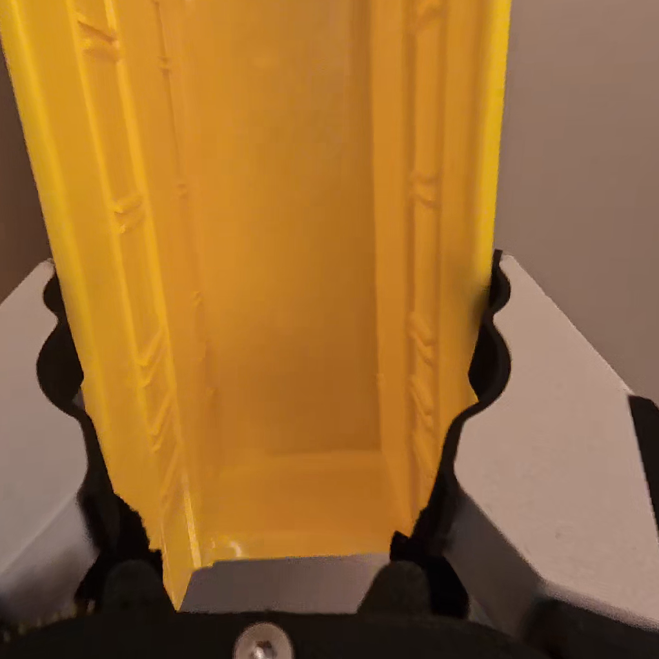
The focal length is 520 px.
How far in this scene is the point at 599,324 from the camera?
266mm

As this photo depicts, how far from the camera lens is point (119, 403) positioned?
0.138 metres

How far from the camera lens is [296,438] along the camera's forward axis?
0.240 m

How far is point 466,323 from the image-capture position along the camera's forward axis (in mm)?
131

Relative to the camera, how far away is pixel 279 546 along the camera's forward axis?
0.709ft

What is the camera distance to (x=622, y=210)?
24.5cm

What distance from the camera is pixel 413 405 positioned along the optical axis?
178mm

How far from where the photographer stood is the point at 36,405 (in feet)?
0.263
